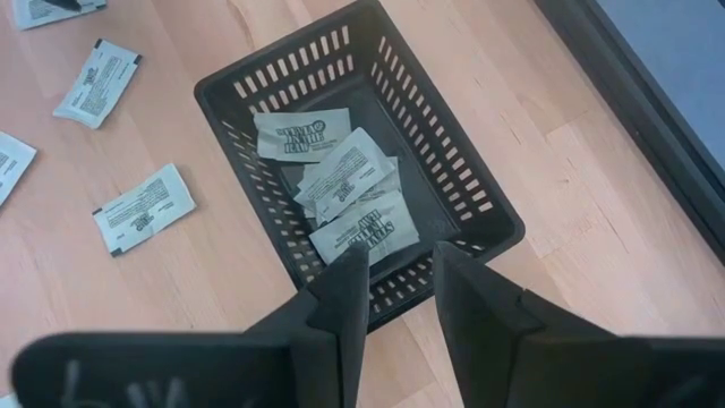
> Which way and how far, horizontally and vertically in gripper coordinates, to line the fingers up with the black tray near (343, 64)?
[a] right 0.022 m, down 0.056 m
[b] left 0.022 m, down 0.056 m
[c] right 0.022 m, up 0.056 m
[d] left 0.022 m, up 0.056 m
d
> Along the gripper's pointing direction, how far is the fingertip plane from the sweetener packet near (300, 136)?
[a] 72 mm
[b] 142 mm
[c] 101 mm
b
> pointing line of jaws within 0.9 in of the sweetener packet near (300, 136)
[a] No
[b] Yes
a
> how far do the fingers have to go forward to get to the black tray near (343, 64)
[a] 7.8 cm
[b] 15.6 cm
b
